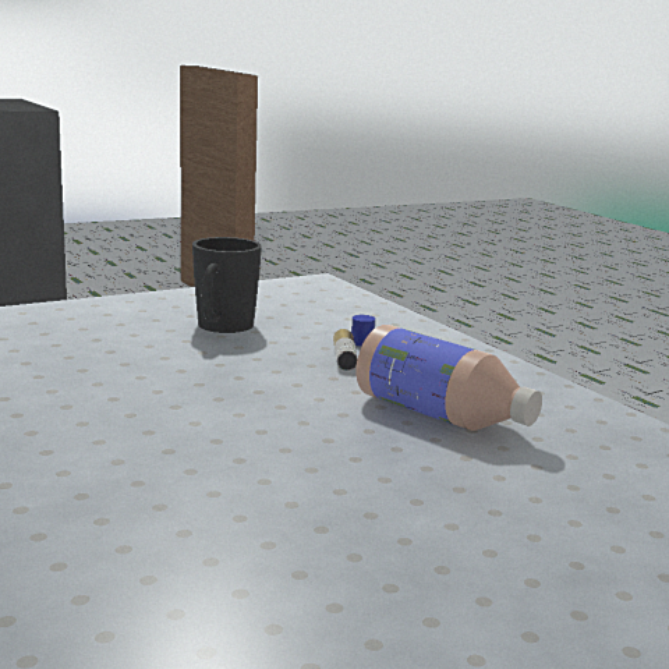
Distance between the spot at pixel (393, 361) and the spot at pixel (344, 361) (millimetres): 119
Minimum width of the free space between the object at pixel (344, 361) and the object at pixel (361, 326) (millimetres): 8
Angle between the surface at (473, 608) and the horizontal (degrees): 0
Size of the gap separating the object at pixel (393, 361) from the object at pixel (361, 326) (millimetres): 114
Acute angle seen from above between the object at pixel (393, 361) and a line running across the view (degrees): 40
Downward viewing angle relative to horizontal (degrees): 18
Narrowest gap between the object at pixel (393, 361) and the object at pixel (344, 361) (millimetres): 52
